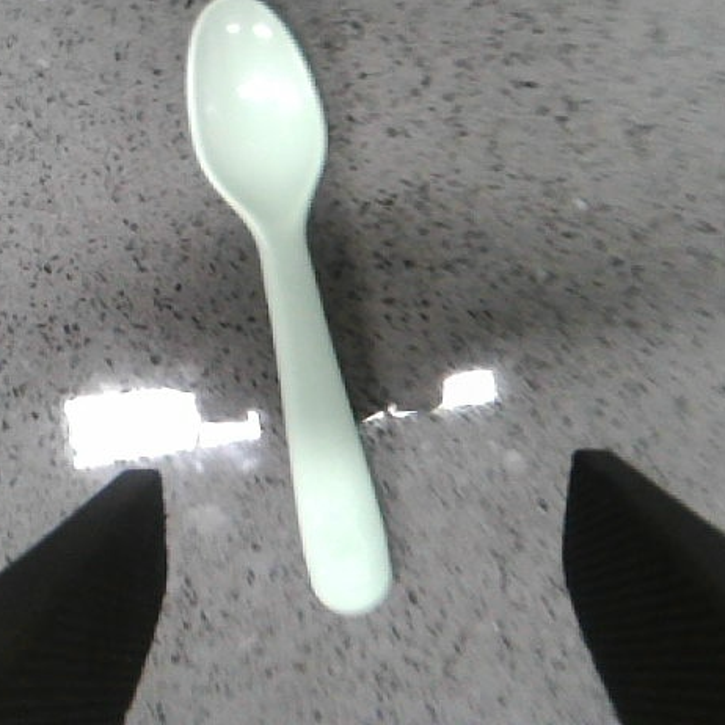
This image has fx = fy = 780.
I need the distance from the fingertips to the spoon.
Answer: 4 inches
